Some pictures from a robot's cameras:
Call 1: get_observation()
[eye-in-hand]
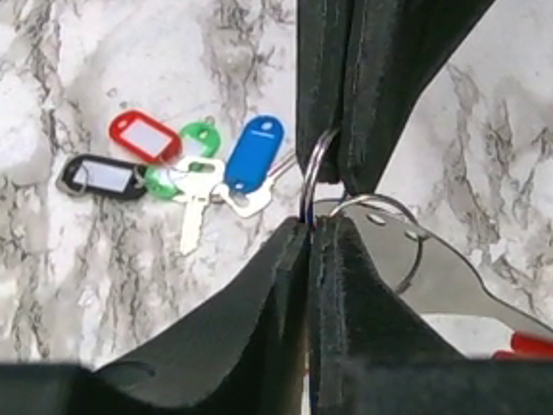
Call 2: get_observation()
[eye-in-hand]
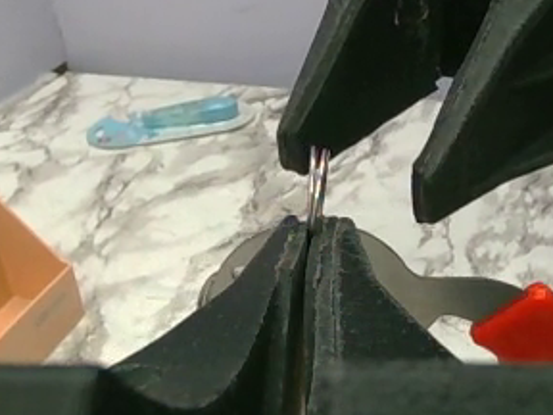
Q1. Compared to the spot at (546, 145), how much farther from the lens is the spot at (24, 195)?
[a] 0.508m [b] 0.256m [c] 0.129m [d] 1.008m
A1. [a] 0.508m

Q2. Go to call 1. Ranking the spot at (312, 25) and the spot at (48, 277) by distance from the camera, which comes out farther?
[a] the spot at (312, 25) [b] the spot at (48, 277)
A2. [b] the spot at (48, 277)

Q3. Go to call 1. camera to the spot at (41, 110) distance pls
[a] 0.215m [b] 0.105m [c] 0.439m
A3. [c] 0.439m

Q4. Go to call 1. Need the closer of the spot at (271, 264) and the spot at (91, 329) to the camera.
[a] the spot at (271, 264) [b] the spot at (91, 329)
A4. [a] the spot at (271, 264)

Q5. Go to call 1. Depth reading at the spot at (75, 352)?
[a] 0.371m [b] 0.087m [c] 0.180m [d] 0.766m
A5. [a] 0.371m

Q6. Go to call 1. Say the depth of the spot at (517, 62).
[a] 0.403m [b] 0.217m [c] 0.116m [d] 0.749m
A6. [a] 0.403m

